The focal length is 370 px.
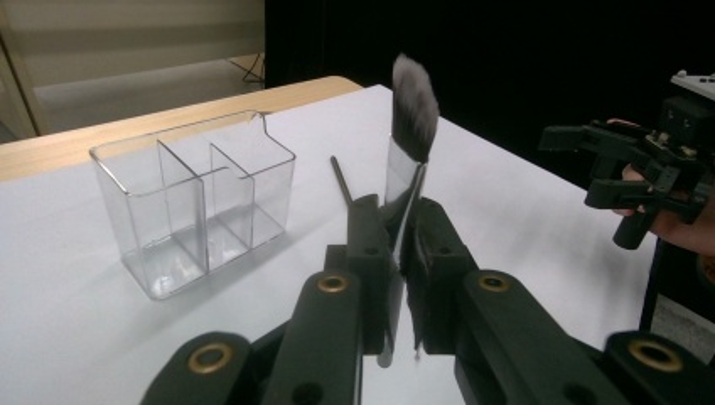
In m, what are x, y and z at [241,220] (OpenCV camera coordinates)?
(-0.092, 0.014, 0.288)

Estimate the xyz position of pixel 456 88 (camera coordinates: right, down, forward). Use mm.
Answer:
(306, -357, 1143)

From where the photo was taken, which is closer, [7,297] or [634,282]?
[7,297]

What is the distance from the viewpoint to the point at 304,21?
138.4cm

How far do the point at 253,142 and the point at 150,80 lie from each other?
5.851 feet

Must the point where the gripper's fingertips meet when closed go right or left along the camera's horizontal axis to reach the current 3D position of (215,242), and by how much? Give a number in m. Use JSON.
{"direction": "left", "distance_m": 0.118}

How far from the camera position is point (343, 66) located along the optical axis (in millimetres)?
1465

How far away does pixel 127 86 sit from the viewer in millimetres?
1670

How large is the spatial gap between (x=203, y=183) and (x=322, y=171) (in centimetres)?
21.9

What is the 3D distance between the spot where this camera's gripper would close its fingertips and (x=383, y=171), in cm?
35.9

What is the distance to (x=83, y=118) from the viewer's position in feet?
4.800

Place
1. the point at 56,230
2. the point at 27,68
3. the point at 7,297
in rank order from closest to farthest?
the point at 7,297, the point at 56,230, the point at 27,68

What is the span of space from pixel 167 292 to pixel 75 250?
87 millimetres

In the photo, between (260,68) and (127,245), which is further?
(260,68)

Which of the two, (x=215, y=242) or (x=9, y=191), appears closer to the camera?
(x=215, y=242)

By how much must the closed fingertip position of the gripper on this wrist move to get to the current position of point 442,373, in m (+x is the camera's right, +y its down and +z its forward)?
(0.054, 0.121, 0.161)

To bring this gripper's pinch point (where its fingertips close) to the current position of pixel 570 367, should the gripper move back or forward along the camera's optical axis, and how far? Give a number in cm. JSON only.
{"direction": "back", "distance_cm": 6.3}

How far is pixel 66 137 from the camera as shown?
1.382ft

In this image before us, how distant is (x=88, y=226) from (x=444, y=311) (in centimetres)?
33.3

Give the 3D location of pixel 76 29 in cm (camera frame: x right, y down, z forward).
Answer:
(-93.2, -57.3, 120.1)

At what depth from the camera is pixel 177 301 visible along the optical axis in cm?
27.2

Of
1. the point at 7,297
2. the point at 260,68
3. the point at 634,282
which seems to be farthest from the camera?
the point at 260,68

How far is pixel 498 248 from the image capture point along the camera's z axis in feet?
1.309

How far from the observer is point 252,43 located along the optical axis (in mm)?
1767

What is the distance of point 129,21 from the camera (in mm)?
1306

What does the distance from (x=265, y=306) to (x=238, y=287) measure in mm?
28

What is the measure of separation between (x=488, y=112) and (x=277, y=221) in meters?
0.943
